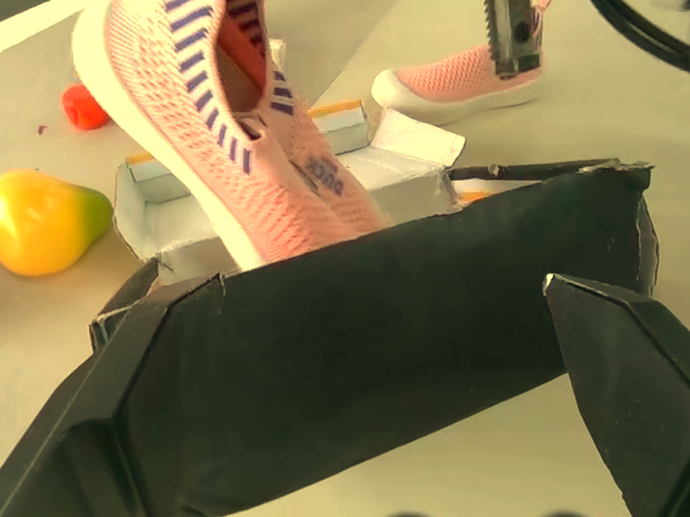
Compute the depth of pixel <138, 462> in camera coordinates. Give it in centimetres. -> 6.3 cm
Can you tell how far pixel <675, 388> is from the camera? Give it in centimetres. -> 6.4 cm
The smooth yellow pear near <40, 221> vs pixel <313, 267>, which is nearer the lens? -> pixel <313, 267>
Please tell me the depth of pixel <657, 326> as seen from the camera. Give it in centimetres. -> 7.3 cm
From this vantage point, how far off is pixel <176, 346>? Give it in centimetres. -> 7.5 cm
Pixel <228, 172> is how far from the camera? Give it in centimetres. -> 19.6 cm
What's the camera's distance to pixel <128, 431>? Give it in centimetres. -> 6.1 cm
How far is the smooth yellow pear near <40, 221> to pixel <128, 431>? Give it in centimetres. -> 27.3 cm
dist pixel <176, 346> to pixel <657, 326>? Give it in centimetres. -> 7.5 cm
